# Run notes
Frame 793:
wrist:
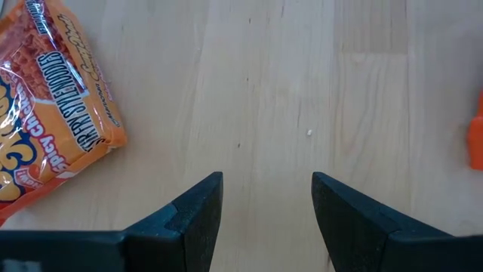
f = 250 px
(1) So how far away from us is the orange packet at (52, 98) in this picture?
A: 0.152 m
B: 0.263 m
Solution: A: 0.152 m
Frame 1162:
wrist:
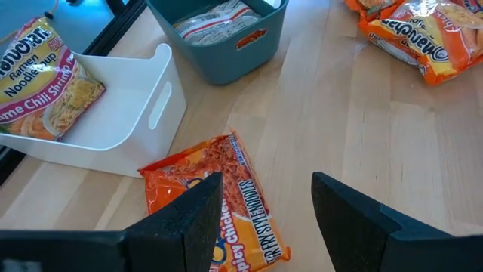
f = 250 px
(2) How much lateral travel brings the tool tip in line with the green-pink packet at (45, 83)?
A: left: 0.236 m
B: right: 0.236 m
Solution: A: left: 0.236 m
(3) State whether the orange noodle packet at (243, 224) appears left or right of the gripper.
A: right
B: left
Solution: B: left
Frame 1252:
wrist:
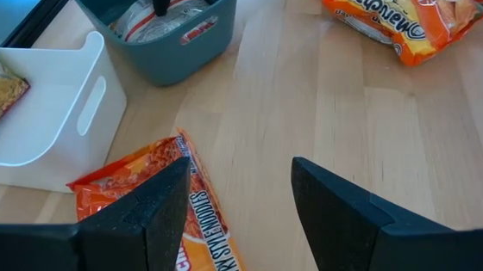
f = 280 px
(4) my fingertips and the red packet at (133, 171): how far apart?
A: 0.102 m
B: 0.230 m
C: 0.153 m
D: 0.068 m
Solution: C: 0.153 m
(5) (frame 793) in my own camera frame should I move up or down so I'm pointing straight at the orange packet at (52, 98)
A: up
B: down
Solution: A: up
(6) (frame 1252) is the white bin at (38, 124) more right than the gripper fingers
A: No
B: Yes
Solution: A: No
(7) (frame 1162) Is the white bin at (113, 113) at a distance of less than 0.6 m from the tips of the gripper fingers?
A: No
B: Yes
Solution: B: Yes
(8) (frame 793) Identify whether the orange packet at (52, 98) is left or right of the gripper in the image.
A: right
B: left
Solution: B: left
